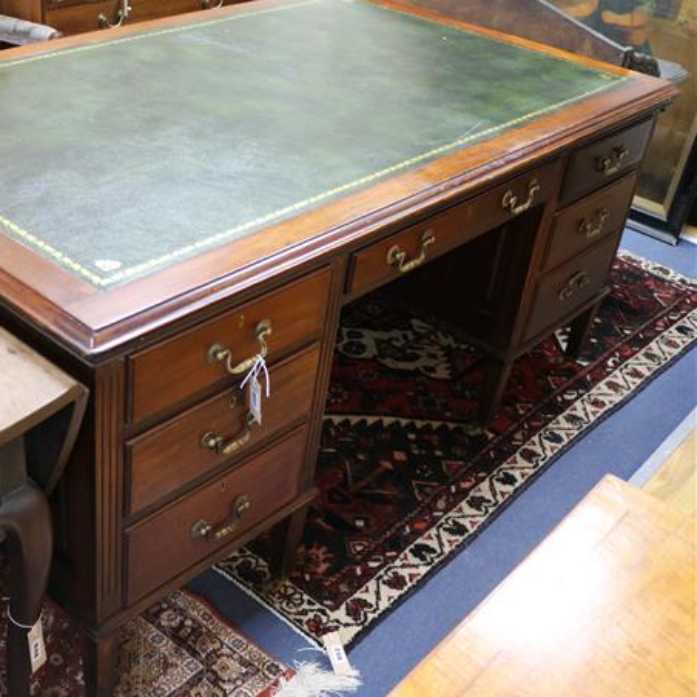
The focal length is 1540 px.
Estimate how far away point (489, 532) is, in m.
2.900
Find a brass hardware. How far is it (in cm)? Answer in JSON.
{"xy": [245, 363], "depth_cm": 219.6}
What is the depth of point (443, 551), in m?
2.835
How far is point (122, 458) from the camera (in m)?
2.118
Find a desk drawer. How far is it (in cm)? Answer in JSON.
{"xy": [451, 228], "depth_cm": 252.2}
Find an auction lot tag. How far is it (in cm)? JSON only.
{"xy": [36, 646], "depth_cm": 222.3}
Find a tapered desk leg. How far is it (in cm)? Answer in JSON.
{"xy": [102, 666], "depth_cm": 235.1}
